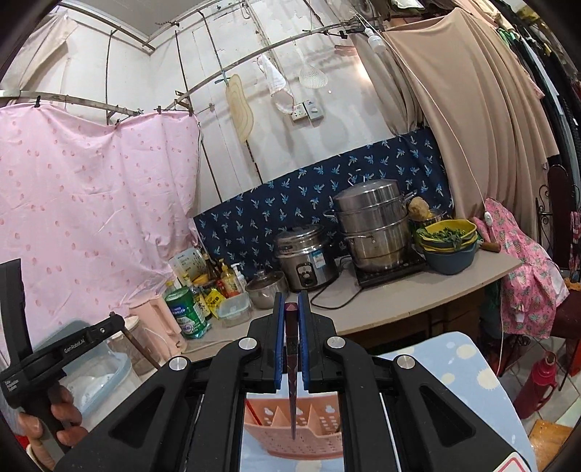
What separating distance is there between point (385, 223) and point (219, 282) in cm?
83.3

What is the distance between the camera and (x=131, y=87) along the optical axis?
3.285ft

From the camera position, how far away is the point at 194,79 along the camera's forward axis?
1141 millimetres

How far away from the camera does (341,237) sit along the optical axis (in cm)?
117.1

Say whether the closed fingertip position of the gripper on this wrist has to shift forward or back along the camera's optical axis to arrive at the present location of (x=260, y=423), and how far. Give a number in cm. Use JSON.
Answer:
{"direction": "forward", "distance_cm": 19.4}

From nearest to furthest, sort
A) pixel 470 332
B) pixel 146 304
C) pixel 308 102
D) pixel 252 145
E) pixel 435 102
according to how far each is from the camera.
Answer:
pixel 146 304 < pixel 470 332 < pixel 435 102 < pixel 308 102 < pixel 252 145

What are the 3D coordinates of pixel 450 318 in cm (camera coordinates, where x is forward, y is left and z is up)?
(68.4, -62.0, -29.0)

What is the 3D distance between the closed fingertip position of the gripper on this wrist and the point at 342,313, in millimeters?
644

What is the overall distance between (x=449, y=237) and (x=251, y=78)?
1.353 m

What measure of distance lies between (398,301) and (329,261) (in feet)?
1.232

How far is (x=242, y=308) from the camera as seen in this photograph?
2.852 feet

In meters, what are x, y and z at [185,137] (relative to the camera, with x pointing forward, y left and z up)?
(1.129, 0.634, 0.634)

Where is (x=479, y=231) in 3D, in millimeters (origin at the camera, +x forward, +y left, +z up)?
(784, -883, 57)

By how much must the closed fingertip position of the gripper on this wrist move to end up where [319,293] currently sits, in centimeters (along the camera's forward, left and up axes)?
(78.9, -11.3, -16.8)

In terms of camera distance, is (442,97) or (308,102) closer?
(442,97)

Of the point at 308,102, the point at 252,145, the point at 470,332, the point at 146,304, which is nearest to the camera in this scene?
the point at 146,304

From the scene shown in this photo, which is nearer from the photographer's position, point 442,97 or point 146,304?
point 146,304

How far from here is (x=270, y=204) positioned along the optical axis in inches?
46.26

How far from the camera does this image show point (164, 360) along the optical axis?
60.3 cm

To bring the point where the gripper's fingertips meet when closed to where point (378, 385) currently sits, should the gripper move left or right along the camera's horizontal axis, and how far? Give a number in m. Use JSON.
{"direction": "right", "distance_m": 0.029}

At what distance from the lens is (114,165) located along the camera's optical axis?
0.756m

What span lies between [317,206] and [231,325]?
70.7 cm

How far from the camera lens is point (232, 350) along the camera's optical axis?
7.3 centimetres

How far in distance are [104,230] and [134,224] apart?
194 mm

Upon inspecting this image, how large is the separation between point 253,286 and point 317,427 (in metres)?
0.696

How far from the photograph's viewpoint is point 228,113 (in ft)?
3.870

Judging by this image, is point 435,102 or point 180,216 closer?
point 435,102
